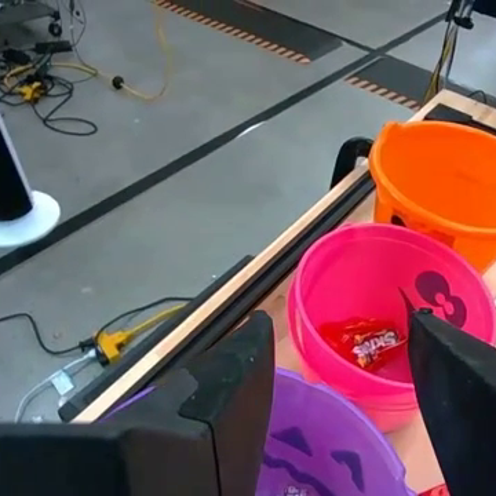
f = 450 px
Query: What's the distance between the gripper's fingertips and the purple bucket seen at (331, 456)?
Result: The gap is 18.6 cm.
